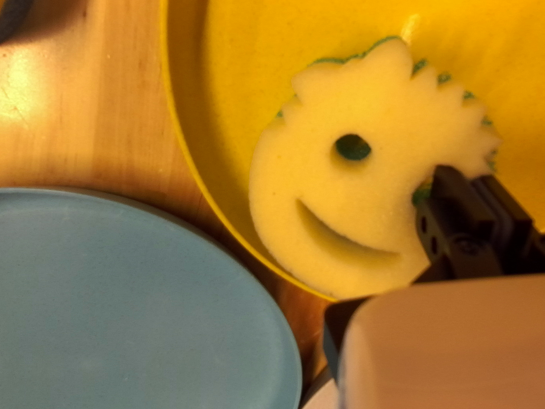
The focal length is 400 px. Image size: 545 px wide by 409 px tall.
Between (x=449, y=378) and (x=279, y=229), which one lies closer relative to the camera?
(x=449, y=378)

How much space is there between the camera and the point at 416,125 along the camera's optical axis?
139 mm

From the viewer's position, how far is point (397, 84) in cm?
13.5

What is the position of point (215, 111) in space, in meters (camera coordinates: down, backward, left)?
(-0.041, -0.179, 0.025)

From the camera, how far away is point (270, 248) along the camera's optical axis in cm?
16.6

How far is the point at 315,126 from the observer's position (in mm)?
145

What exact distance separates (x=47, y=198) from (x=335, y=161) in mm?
137

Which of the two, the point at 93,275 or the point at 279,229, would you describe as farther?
the point at 93,275

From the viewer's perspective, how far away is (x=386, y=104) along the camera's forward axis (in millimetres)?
138

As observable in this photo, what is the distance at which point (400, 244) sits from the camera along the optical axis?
156 mm

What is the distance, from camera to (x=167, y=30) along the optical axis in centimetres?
14.8

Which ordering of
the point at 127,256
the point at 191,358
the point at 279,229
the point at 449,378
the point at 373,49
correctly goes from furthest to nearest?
1. the point at 191,358
2. the point at 127,256
3. the point at 279,229
4. the point at 373,49
5. the point at 449,378

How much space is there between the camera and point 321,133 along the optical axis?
145 millimetres

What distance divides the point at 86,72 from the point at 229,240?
103 millimetres

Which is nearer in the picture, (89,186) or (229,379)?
(89,186)

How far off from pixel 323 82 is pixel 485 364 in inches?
4.11

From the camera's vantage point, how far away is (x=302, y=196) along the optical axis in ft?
0.509

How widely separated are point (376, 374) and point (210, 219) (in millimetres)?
156

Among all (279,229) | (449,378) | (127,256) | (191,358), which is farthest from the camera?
(191,358)

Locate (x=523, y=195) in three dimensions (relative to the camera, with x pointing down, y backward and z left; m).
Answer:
(-0.005, -0.209, -0.136)

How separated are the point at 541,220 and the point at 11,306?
0.296 meters

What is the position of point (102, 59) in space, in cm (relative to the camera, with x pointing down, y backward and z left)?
(-6.2, -17.4, 7.2)

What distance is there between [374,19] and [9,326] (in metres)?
0.249
